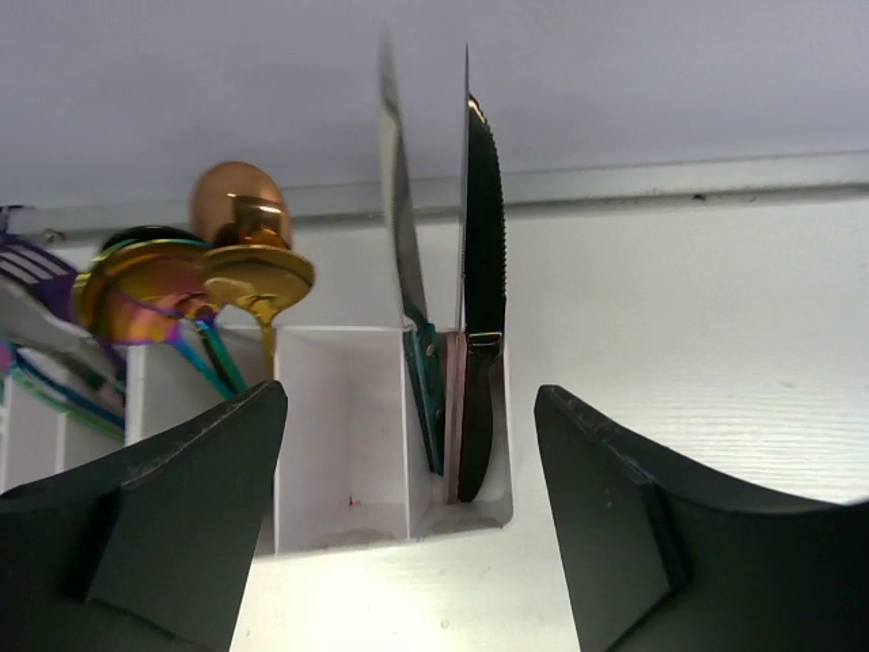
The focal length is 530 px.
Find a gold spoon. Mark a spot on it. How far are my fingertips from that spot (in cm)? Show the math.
Where the fingertips would meet: pixel (409, 394), depth ≈ 14.9 cm
Gold spoon: pixel (251, 270), depth ≈ 17.0 cm
Forward = object depth - fingertip depth = 17.0 - 14.9 = 2.1 cm
Right of the fingertips ≈ -5.1 cm
Down from the fingertips ≈ -3.7 cm
Total distance = √(forward² + right² + down²) = √(2.1² + (-5.1)² + (-3.7)²) = 6.6 cm
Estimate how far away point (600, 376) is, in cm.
31.6
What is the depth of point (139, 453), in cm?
9.3
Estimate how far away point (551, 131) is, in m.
0.298
